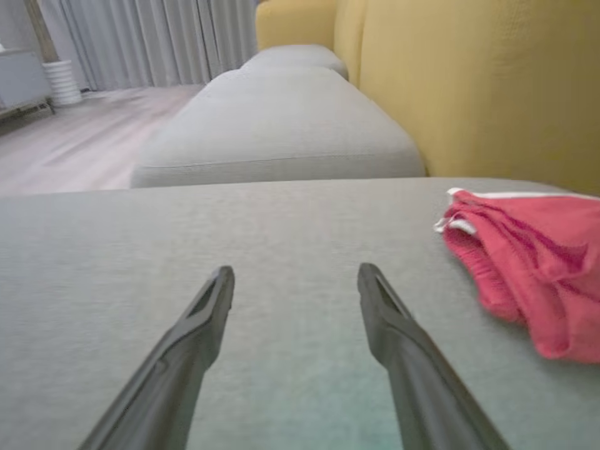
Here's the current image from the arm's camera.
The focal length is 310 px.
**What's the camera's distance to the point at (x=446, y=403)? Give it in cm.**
It's about 6 centimeters away.

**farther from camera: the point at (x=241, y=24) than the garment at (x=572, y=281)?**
yes

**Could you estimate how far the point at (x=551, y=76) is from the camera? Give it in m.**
Roughly 0.43 meters from the viewpoint.

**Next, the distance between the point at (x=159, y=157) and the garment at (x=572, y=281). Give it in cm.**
About 58 centimeters, straight-line.

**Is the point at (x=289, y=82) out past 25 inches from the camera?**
yes

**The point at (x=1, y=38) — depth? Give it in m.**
Approximately 2.44 meters.

